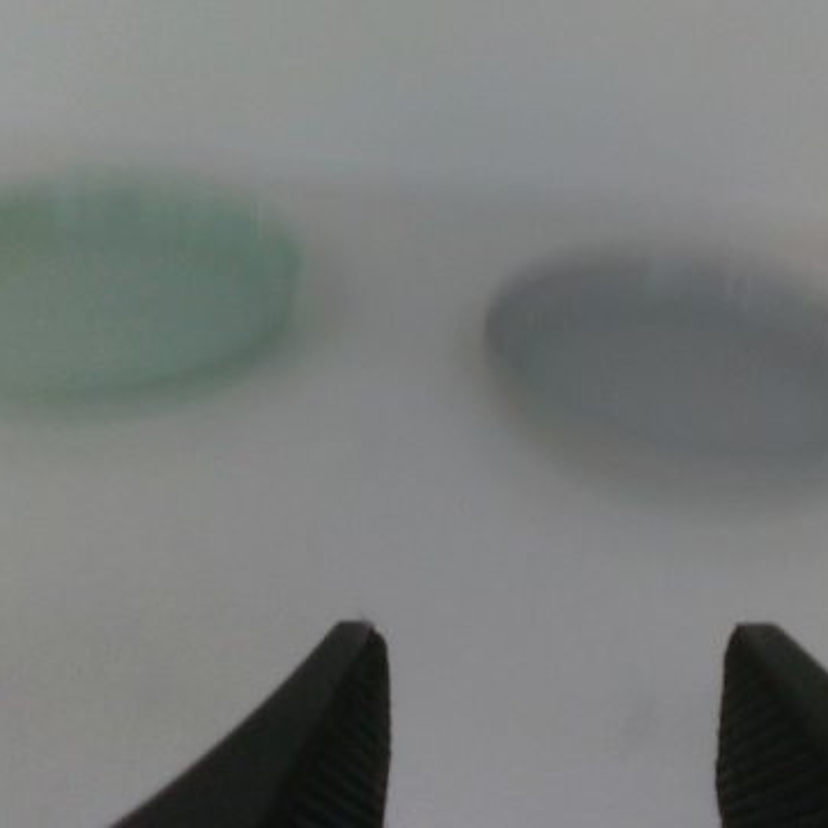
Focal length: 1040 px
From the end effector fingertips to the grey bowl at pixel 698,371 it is 41.4 centimeters.
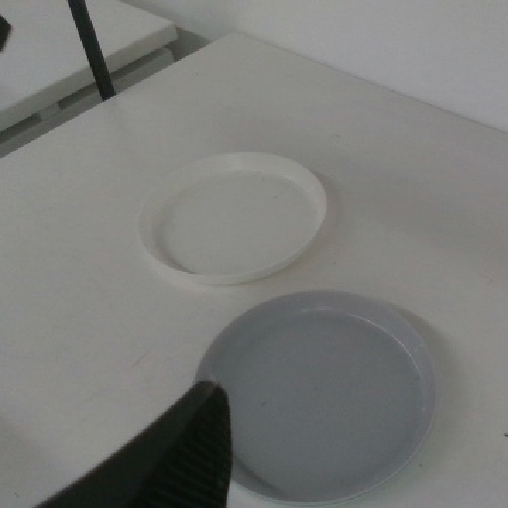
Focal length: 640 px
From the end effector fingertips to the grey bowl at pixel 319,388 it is 38.5 centimeters.
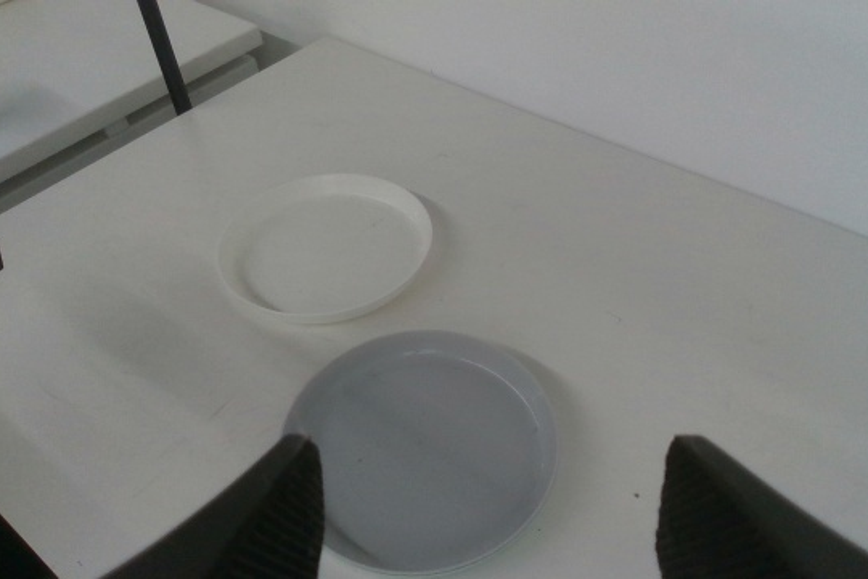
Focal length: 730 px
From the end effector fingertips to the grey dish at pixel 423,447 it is 38.3 centimeters.
